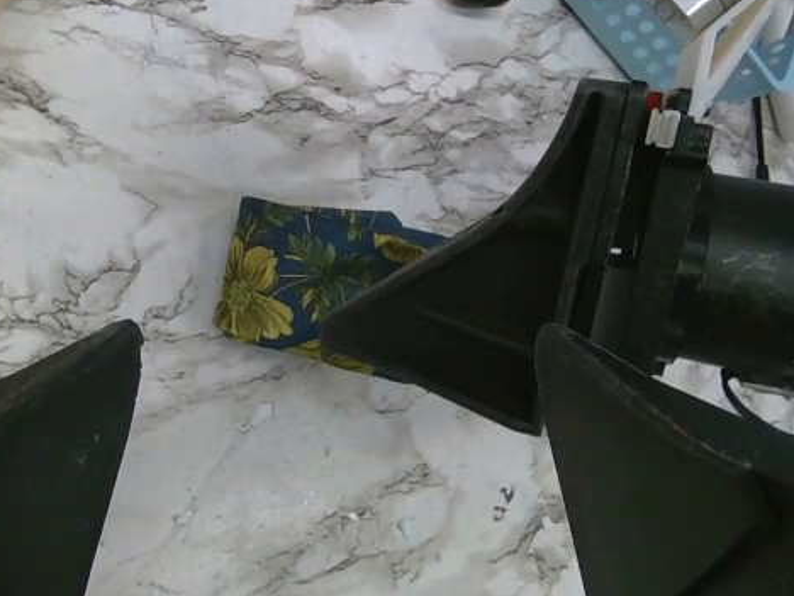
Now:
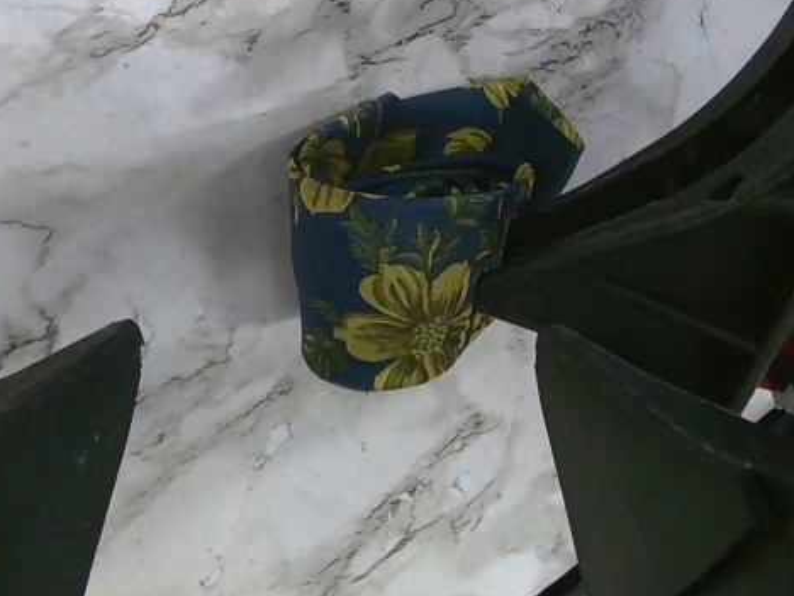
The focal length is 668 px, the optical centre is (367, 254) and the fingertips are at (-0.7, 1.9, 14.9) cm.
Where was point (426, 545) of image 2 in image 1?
[367, 577]
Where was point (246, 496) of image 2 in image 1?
[229, 452]
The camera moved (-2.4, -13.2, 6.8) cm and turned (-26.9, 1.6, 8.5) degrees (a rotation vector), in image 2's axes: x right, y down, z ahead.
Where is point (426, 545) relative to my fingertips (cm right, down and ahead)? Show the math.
Match in image 1: (367, 577)
Lens distortion: small
Corrected for the turn = (367, 577) rotated by (26.9, -1.6, -8.5) degrees = (370, 240)
Shift in y = 240 - 545 = -305 px
Pixels from centre = 240 - 254 = -14 px
Depth = (focal length * move down - pixels from centre * move ahead) / shift = (668 * (-13.2) - (-14) * 6.8) / (-305) = (-8817.6 - (-95.2)) / (-305) = -8722.4 / (-305) = 28.6 cm
Right of the camera: about 2.6 cm
Down from the camera: about 12.6 cm
Offset = (right, down, depth) - fingertips = (2.6, 12.6, 28.6) - (-0.7, 1.9, 14.9) = (3.3, 10.7, 13.7) cm
If I closed now, would that point be between the fingertips? no
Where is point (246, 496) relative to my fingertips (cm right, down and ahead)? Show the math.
Match in image 1: (229, 452)
Lens distortion: small
Corrected for the turn = (229, 452) rotated by (26.9, -1.6, -8.5) degrees = (221, 152)
Shift in y = 152 - 496 = -344 px
Pixels from centre = 152 - 254 = -102 px
Depth = (focal length * move down - pixels from centre * move ahead) / shift = (668 * (-13.2) - (-102) * 6.8) / (-344) = (-8817.6 - (-693.6)) / (-344) = -8124 / (-344) = 23.6 cm
Right of the camera = (x - centre x) * depth / focal length = (246 - 367) * 23.6 / 668 = -4.3 cm
Down from the camera = (y - centre y) * depth / focal length = (496 - 254) * 23.6 / 668 = 8.5 cm
Offset = (right, down, depth) - fingertips = (-4.3, 8.5, 23.6) - (-0.7, 1.9, 14.9) = (-3.6, 6.6, 8.7) cm
If I closed now, would that point be between the fingertips? no
